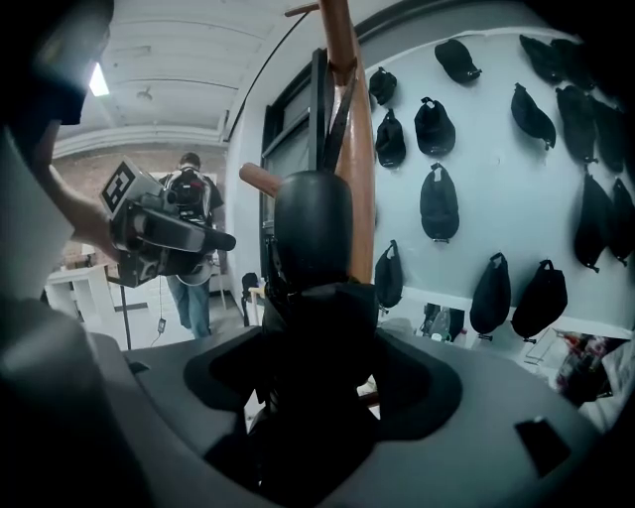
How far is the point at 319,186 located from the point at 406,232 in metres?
0.607

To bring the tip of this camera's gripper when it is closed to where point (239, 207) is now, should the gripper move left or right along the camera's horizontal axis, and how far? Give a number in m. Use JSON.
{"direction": "left", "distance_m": 0.807}

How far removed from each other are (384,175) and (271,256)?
28.07 inches

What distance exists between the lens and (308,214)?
0.255ft

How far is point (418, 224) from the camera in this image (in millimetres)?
524

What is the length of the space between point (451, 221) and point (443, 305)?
12.15 inches

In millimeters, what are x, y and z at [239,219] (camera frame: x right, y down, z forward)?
(-816, -365, 1425)

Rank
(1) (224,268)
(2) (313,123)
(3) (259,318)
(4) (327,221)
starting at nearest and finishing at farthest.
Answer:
(4) (327,221), (2) (313,123), (3) (259,318), (1) (224,268)

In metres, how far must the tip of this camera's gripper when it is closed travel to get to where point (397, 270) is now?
0.572

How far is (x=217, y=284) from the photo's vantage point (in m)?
2.078

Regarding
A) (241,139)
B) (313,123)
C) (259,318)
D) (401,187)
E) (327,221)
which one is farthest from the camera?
(241,139)

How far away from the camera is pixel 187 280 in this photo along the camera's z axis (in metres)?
0.189

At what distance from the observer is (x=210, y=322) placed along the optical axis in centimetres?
151.8

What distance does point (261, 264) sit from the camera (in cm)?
162.6

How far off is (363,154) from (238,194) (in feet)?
5.345

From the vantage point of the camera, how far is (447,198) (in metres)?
0.383

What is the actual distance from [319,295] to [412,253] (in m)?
0.611

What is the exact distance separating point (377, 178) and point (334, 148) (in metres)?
0.652

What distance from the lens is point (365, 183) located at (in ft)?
0.333

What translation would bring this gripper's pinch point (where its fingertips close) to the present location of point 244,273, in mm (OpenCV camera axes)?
(-795, 144, 1416)

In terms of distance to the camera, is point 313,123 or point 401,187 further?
point 313,123

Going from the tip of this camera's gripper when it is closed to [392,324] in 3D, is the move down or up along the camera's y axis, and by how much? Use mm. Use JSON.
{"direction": "down", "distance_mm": 390}

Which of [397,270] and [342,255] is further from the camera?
[397,270]

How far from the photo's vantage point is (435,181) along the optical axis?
42.0 centimetres

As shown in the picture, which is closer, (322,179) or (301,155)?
(322,179)

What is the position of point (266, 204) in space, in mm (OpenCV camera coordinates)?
(-549, -527, 1486)

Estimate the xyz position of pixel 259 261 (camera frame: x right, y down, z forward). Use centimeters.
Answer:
(-66.2, 7.0, 161.1)
